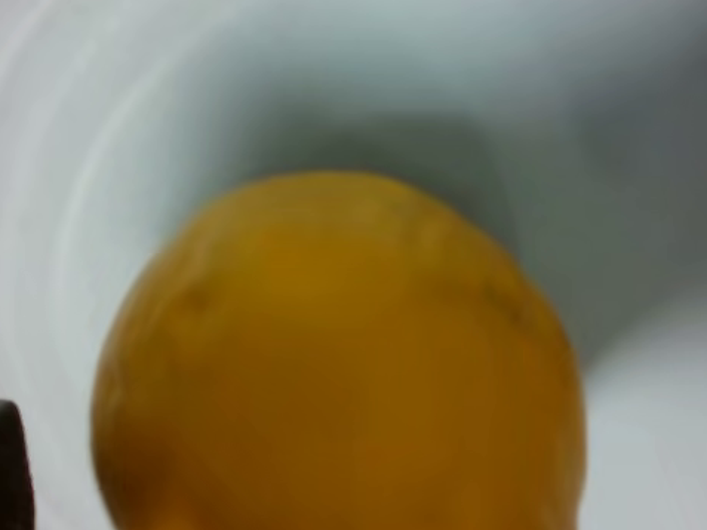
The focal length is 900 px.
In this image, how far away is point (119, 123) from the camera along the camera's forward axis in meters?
0.142

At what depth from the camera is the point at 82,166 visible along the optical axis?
146 millimetres

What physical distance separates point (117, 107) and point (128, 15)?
16 millimetres

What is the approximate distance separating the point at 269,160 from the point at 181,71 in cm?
1.9

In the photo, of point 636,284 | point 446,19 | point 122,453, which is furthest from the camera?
point 636,284

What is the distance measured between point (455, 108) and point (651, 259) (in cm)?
4.3

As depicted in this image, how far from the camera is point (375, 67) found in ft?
0.451

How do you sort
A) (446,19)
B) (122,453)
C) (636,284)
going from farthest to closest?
1. (636,284)
2. (446,19)
3. (122,453)

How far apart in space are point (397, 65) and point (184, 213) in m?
0.043

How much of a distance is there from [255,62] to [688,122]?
68 millimetres

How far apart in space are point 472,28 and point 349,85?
0.021 m

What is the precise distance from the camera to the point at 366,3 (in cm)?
13.3

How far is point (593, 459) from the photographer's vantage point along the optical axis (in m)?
0.169

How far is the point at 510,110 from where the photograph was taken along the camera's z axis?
14.1 centimetres

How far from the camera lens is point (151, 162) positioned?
146 millimetres

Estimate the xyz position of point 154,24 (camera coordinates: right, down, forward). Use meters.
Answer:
(-0.029, -0.035, 0.132)

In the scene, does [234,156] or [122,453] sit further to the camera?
[234,156]

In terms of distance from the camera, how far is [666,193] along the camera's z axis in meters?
0.146

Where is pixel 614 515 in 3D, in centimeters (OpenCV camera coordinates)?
(5.1, 4.9, 17.6)

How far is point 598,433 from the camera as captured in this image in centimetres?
16.7

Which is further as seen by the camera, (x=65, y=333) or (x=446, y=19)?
(x=65, y=333)

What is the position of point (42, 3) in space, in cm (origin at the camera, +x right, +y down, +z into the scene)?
(-4.4, -3.7, 12.7)
